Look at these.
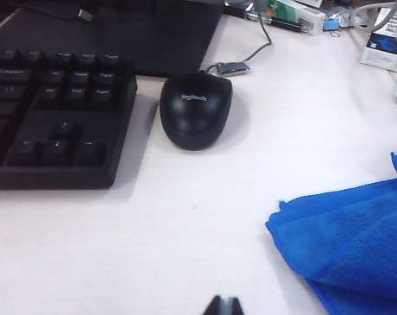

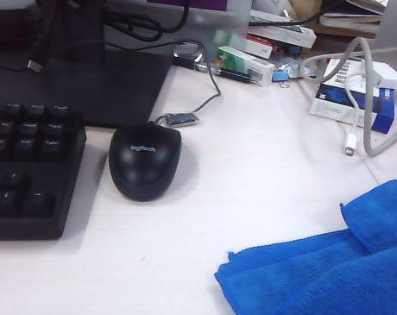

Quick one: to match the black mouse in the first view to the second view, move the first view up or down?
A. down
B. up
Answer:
A. down
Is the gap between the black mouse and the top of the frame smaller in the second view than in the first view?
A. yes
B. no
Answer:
B. no
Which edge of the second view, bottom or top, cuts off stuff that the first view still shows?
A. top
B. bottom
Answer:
B. bottom
